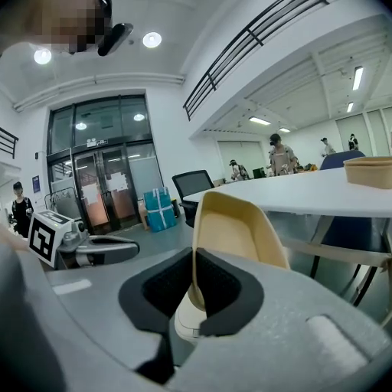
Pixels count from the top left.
Tell me how far into the scene the spot at pixel x=213, y=135 sits, measured from the camera. In feet, please.
Approximately 13.0 feet
From this vantage point, how far off is the spot at pixel x=148, y=206? In feet, please.
Approximately 7.3 feet
Let me check the distance from the spot at pixel x=113, y=105 to the spot at pixel x=213, y=135. In feet, please.
Approximately 11.9 feet
Depth estimate for the spot at pixel x=175, y=202, please. In feet, please.
Approximately 10.1 feet
If I drew a straight line from the spot at pixel x=264, y=153 to the spot at pixel x=148, y=206, how long would it be? In feet, please.
Approximately 19.3 feet
Depth reading at the spot at pixel x=181, y=169? In feet, please.
Approximately 11.4 feet
What's the distance to the spot at pixel x=264, y=153 from the camera position? In feet, please.
Approximately 17.2 feet
Camera distance of the spot at pixel x=113, y=105? In feet, please.
Approximately 8.8 feet
